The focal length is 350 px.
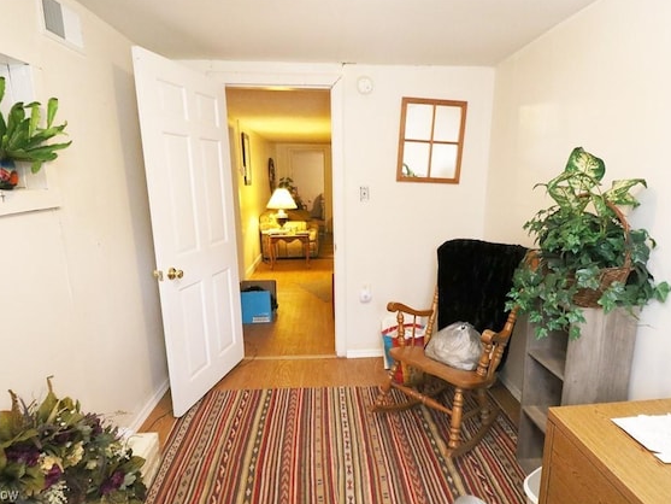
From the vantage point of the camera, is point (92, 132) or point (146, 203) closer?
point (92, 132)

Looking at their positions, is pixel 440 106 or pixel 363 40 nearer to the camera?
pixel 363 40

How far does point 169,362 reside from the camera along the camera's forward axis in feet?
6.34

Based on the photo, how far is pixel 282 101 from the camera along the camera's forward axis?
11.1 feet

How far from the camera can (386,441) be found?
1.82 metres

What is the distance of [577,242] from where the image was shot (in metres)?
1.15

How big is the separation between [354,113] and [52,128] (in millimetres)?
1633

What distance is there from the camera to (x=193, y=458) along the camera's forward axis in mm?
1713

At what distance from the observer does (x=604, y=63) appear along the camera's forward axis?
1.43 meters

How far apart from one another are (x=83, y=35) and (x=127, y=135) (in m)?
0.47

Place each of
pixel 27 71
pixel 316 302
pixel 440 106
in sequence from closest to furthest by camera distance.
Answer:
pixel 27 71 < pixel 440 106 < pixel 316 302

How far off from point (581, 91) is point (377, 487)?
6.43 ft

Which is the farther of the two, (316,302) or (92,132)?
(316,302)

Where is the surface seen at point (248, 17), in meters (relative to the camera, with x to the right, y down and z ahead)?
(-0.39, -1.06, 1.60)

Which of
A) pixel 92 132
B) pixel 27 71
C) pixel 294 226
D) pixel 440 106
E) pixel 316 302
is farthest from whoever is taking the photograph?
pixel 294 226

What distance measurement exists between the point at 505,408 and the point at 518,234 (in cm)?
103

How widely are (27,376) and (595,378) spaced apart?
2.01 metres

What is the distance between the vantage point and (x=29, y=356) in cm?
122

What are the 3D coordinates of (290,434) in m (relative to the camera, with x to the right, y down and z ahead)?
(-0.24, 0.96, 1.87)

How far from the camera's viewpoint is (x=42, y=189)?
4.27ft

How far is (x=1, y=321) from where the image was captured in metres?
1.11

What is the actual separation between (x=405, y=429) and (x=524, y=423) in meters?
0.60

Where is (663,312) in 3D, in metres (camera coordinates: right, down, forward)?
(1.15, 0.21, 1.24)
